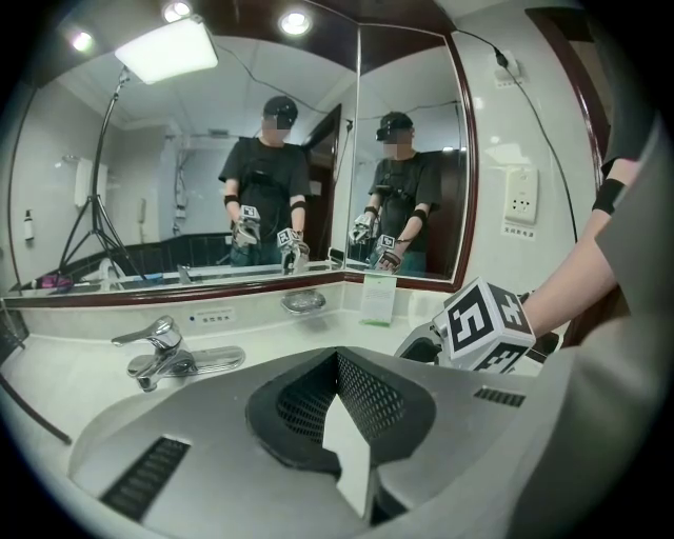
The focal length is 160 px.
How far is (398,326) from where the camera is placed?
17.09 inches

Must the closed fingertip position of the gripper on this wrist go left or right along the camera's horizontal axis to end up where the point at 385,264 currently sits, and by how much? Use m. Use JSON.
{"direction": "right", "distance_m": 0.147}

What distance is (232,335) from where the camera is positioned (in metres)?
0.341

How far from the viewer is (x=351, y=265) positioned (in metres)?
0.482

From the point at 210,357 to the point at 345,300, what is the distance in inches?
15.69

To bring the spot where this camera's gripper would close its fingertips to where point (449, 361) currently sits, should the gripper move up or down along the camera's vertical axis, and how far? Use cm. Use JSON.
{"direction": "down", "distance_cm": 5.6}

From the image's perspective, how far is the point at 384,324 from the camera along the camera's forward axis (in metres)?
0.433

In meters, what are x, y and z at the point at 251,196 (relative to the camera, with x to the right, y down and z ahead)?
(-0.485, -0.417, 0.818)

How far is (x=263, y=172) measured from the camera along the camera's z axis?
80.0cm

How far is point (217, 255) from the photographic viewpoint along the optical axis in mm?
2047

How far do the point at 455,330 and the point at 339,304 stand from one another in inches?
15.57

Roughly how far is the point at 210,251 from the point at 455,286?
8.893ft

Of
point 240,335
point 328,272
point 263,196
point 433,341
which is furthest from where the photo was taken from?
point 263,196

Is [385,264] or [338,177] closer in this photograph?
[385,264]

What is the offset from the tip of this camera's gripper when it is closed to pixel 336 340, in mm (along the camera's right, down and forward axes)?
(-2, 131, 267)

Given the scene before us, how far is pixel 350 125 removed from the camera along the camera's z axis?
0.733 m

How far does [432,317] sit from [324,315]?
32.6 centimetres

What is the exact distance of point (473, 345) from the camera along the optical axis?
102 mm

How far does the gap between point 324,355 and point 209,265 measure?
8.855ft

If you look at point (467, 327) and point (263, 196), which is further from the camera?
point (263, 196)

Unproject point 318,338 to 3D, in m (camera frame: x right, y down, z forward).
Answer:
(-0.040, 0.180, 0.379)

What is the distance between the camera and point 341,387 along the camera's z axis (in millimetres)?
93

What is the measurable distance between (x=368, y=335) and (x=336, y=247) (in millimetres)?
731

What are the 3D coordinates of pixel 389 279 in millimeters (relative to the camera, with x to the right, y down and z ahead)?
(157, 35, 439)

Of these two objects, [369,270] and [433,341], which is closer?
[433,341]

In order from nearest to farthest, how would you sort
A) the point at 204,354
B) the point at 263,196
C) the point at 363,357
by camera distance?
the point at 363,357 < the point at 204,354 < the point at 263,196

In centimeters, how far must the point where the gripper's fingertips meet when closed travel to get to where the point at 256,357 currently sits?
29.0
